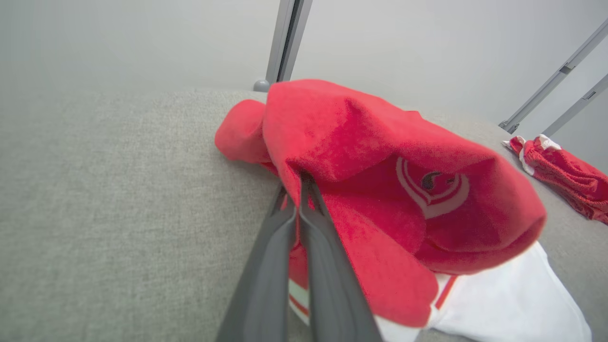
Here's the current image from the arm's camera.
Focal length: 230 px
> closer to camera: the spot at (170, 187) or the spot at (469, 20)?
the spot at (170, 187)
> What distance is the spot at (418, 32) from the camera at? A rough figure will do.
roughly 23 inches
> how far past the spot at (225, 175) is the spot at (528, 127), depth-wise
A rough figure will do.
roughly 31 inches
